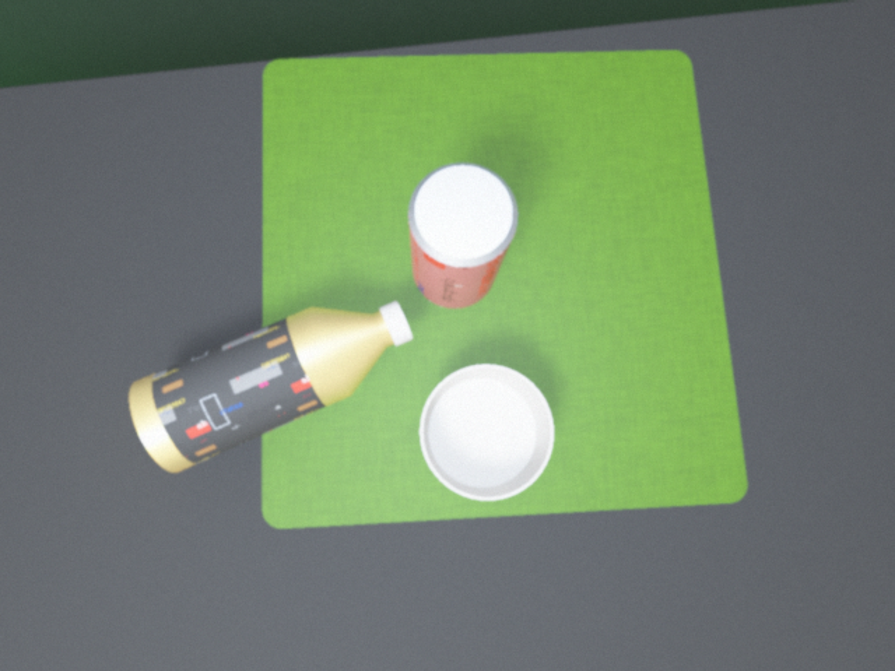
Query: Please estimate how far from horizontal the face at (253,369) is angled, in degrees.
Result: Approximately 4 degrees.
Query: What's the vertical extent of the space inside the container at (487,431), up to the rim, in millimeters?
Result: Approximately 35 mm.
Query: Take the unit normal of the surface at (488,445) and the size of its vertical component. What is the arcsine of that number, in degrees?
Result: Approximately 90 degrees.
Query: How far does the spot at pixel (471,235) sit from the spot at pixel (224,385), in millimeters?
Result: Approximately 185 mm.
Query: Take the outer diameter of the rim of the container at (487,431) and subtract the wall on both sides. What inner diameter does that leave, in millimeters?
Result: Approximately 89 mm.
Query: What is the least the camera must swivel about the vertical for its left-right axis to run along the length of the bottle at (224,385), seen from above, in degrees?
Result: Approximately 24 degrees.
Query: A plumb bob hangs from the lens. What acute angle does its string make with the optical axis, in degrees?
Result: Approximately 10 degrees.
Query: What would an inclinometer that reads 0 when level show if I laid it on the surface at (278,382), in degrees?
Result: Approximately 20 degrees.
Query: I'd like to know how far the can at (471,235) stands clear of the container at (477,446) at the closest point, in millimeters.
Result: Approximately 50 mm.
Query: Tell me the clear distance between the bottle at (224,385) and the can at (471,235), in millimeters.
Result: Approximately 23 mm.
